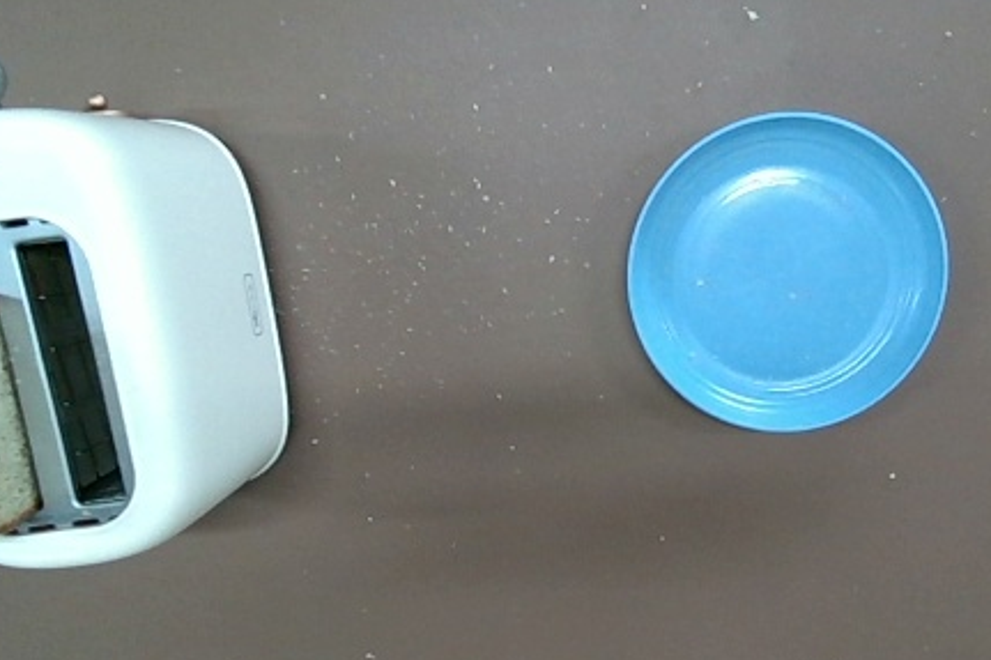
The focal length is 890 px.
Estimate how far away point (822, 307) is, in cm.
57.0
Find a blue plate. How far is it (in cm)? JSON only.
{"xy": [787, 267], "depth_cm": 56.6}
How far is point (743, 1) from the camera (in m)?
0.544
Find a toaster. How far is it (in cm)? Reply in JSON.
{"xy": [109, 228], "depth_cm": 40.9}
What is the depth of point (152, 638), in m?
0.616
